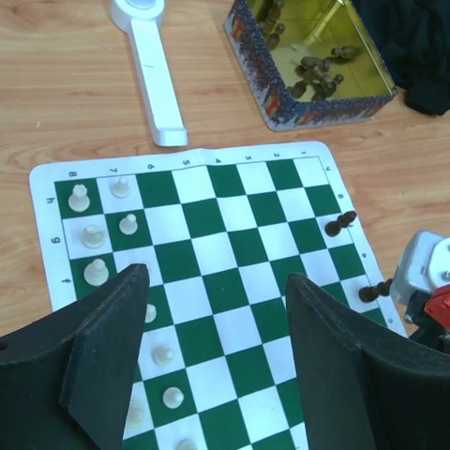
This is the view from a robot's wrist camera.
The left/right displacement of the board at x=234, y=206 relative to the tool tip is 14mm to the right.
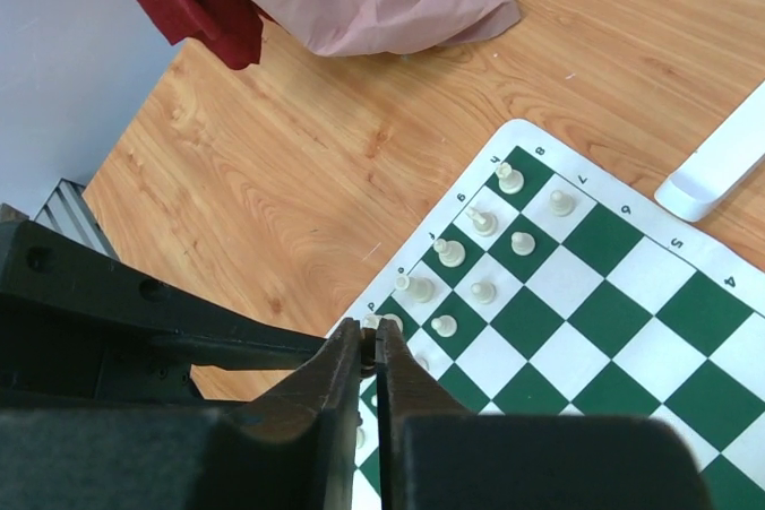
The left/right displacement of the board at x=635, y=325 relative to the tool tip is 159mm to the right.
